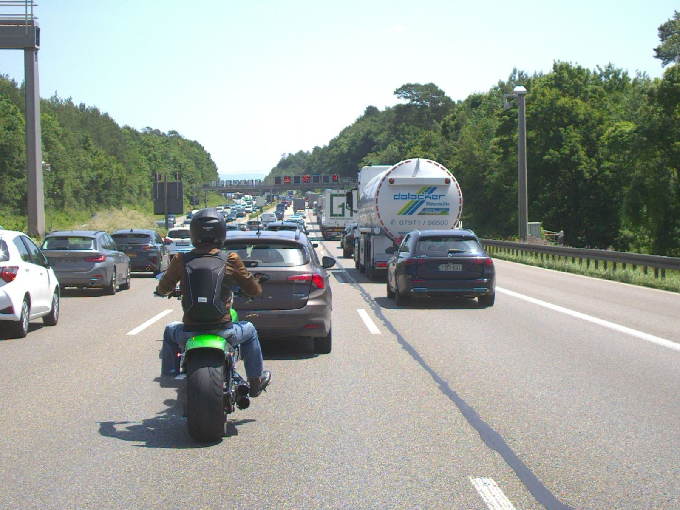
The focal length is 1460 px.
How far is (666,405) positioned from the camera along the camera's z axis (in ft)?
41.9

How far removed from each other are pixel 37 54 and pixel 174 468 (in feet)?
118

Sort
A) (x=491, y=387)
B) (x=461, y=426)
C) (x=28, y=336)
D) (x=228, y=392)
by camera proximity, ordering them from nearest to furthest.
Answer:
(x=228, y=392) → (x=461, y=426) → (x=491, y=387) → (x=28, y=336)

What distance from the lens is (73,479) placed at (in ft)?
29.5

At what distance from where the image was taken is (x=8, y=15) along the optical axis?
43710mm

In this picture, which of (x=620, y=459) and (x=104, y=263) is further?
(x=104, y=263)

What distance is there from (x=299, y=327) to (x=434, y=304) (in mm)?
12322

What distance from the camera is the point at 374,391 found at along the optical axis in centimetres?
1375

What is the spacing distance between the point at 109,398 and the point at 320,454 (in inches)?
142

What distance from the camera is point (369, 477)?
9005mm

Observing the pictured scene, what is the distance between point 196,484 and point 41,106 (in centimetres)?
3633

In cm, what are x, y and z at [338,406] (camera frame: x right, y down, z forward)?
(-2, 130, 1263)

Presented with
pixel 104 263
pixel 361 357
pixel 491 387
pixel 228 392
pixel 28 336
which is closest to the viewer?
pixel 228 392

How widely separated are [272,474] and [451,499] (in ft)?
4.29

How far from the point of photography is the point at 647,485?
8843 mm

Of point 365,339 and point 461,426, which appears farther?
point 365,339

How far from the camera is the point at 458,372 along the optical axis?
15442 mm

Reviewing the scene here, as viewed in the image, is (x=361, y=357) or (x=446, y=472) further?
(x=361, y=357)

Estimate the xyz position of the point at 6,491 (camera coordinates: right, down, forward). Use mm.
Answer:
(-1951, 1370, 8496)

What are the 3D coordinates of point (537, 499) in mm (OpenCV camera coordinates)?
(1138, 1393, 8387)

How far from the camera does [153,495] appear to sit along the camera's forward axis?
839cm

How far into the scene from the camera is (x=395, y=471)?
9181mm

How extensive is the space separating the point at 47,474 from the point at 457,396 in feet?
16.9
